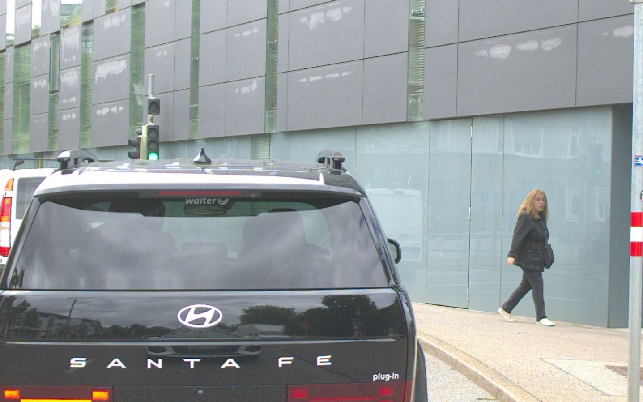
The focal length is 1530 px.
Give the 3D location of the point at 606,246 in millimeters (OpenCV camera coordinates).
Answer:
(3593, 570, 19337)

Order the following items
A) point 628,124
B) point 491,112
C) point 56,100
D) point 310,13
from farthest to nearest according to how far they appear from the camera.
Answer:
1. point 56,100
2. point 310,13
3. point 491,112
4. point 628,124

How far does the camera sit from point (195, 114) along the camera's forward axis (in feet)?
107

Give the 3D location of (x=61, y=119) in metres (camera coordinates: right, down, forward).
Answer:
(-7.18, -2.23, 42.27)

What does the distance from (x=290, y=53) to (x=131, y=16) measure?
378 inches

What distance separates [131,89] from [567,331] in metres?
20.3

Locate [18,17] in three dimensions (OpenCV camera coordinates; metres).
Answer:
(-9.23, -5.55, 46.79)

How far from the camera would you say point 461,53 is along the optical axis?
73.7 feet

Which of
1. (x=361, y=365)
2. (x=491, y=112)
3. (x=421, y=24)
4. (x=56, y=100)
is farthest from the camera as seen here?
(x=56, y=100)

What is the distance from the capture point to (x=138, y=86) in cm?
3619

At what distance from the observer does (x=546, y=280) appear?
19.2 metres

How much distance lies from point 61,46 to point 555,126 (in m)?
24.5

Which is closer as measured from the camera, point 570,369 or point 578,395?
point 578,395

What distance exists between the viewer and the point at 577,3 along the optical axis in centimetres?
1977

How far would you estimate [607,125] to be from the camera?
1944 cm

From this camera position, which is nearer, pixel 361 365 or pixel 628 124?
pixel 361 365

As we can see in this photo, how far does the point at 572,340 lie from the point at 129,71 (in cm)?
2221

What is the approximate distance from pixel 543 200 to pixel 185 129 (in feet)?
49.3

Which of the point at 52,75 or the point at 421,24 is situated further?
the point at 52,75

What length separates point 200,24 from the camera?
32.5 metres

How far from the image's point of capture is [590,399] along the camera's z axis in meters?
11.1

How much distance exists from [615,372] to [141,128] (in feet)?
78.9

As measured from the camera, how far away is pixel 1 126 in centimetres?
5408
